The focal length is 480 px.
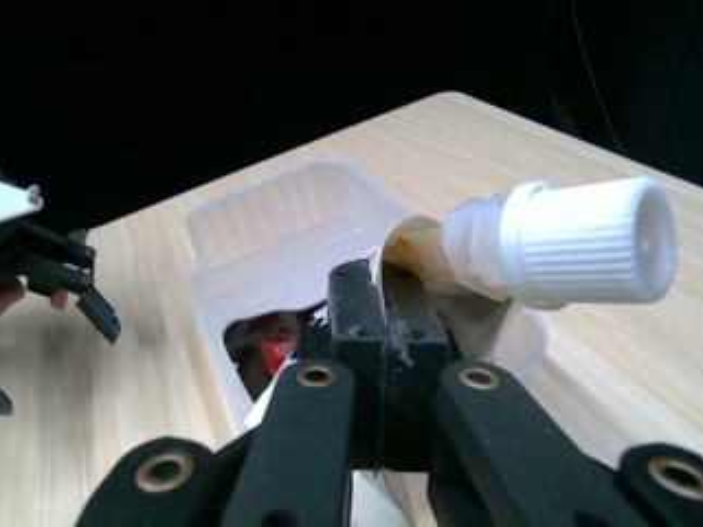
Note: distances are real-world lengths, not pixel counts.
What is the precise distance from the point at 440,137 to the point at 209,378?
1.247 feet

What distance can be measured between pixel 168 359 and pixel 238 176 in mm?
275

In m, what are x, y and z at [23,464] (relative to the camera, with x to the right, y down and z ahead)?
(-0.219, 0.135, 0.304)

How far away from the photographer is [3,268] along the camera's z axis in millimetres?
300

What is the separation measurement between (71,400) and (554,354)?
340mm

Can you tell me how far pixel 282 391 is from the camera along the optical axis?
6.6 centimetres

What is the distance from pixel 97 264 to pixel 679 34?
1.304m

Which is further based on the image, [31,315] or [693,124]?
[693,124]

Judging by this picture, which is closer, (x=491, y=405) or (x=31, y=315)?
(x=491, y=405)

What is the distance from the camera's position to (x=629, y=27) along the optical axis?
119.8cm

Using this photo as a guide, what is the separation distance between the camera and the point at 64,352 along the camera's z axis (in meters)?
0.381

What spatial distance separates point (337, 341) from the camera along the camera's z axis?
7.7 centimetres

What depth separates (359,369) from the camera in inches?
3.03

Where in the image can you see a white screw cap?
(576,240)

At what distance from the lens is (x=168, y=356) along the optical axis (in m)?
0.359

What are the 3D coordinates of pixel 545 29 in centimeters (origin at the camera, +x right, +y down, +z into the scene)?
(51.9, -62.7, 130.5)

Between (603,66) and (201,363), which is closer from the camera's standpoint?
(201,363)

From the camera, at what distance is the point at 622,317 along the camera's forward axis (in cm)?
32.7
